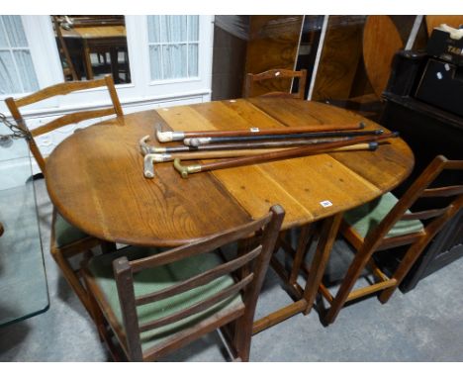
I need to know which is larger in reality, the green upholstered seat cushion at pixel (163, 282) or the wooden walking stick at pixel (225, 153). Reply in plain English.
Going by longest dimension, the larger of the green upholstered seat cushion at pixel (163, 282) and the wooden walking stick at pixel (225, 153) is the wooden walking stick.
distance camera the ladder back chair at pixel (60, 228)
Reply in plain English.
The range from the camera to the ladder back chair at pixel (60, 228) is 4.9 ft.
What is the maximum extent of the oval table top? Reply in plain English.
Lengthwise, the oval table top comes in at around 3.9 ft.
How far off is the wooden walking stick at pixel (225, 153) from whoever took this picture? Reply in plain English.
From the viewpoint of this photo, the wooden walking stick at pixel (225, 153) is 4.8 ft away.
